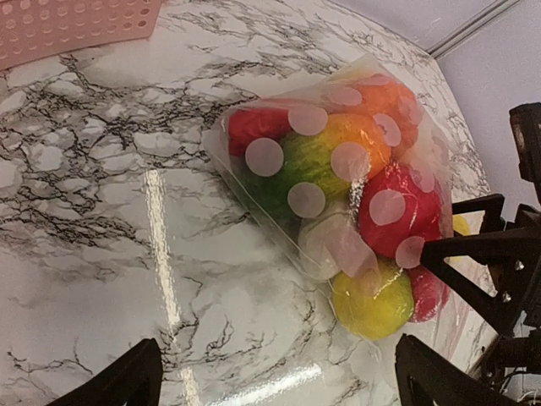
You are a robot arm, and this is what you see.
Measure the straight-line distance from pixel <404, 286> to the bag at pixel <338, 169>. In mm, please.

105

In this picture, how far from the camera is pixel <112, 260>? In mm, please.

176

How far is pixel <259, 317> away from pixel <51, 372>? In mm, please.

167

